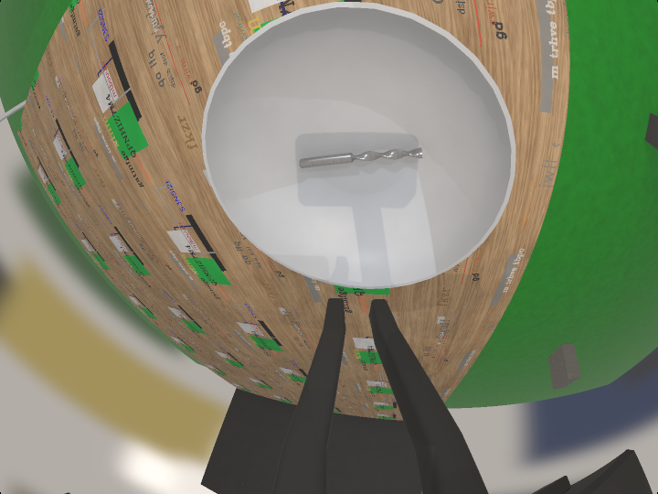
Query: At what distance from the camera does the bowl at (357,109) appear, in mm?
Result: 154 millimetres or so.
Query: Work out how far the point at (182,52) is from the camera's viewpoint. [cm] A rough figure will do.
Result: I'd say 14 centimetres.
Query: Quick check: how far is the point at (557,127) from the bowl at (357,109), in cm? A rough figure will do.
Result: Close to 15 centimetres.
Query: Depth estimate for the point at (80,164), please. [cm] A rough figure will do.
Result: 25 centimetres or so.
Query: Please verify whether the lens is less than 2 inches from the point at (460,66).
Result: No.
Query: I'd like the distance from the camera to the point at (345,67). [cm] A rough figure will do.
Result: Roughly 13 centimetres.
